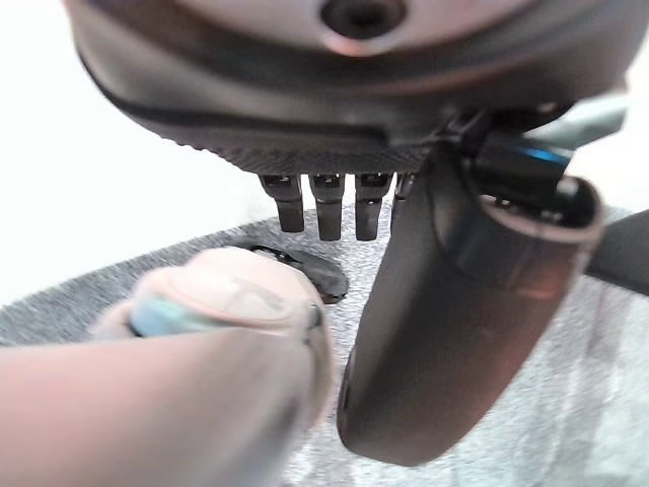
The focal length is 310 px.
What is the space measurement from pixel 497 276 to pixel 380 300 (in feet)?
0.10

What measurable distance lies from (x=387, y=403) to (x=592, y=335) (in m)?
0.71

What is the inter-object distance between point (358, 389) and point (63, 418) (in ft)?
0.25

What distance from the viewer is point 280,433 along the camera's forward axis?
0.13 m

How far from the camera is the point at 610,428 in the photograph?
602 mm

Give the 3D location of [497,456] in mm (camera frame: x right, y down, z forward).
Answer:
(278, 352, 542)

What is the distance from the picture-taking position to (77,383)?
8.9 cm

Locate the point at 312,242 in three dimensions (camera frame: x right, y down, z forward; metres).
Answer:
(-0.041, -0.019, 0.480)

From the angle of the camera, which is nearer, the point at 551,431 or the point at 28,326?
the point at 28,326

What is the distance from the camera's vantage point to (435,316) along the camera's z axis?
63 mm

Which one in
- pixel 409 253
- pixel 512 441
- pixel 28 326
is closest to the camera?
pixel 409 253

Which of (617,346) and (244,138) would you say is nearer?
(244,138)

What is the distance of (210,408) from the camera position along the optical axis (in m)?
0.11

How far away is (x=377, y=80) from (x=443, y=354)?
0.06 m

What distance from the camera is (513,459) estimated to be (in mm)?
550

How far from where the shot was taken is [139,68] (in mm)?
49

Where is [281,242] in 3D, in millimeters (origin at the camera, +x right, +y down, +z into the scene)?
(-88, -19, 470)

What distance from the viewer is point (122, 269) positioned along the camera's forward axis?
1.400 ft

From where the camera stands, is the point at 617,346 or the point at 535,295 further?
the point at 617,346

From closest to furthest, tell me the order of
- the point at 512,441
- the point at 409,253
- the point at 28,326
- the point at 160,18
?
the point at 160,18, the point at 409,253, the point at 28,326, the point at 512,441

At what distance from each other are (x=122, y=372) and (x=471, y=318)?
10.5 cm

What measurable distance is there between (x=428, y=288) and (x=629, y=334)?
804mm

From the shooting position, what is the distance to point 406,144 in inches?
2.44
